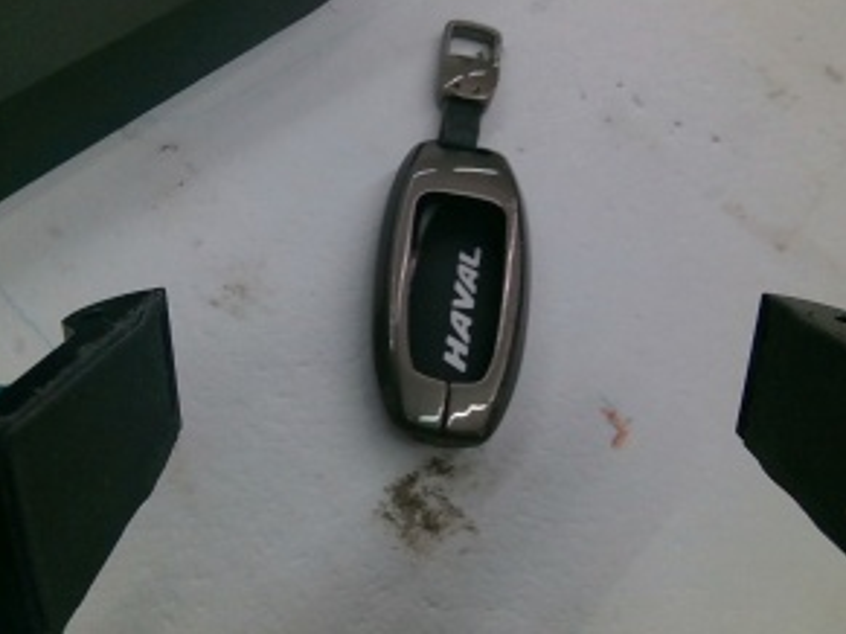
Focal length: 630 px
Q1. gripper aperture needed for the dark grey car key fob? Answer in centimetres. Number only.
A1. 3.9

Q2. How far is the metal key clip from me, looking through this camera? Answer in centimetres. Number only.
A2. 21.3

